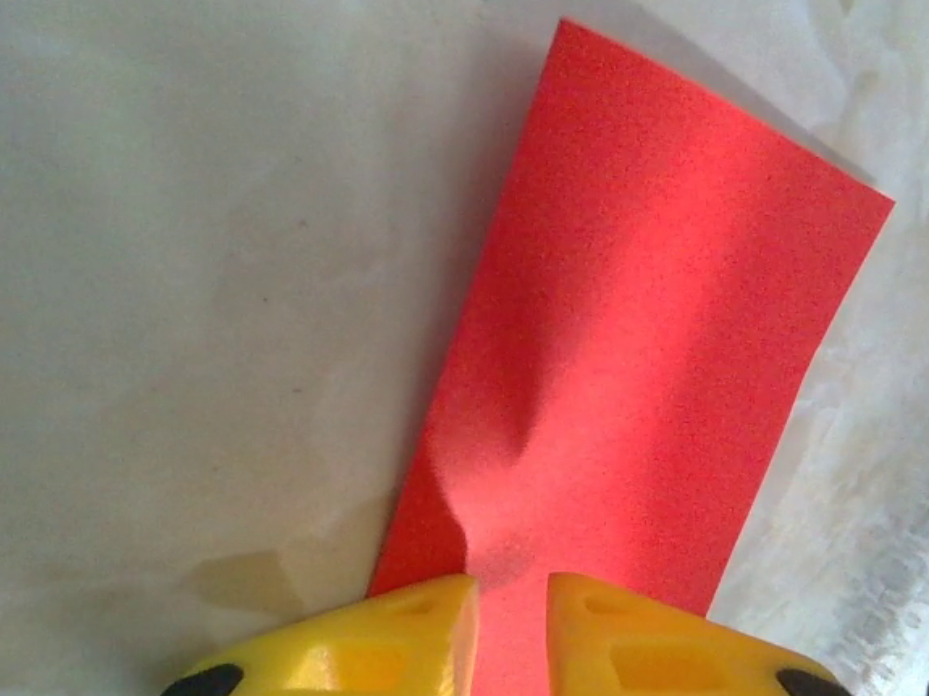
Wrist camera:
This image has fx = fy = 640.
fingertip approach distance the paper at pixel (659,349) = 2.0 cm
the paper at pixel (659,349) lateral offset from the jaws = 2.3 cm to the right
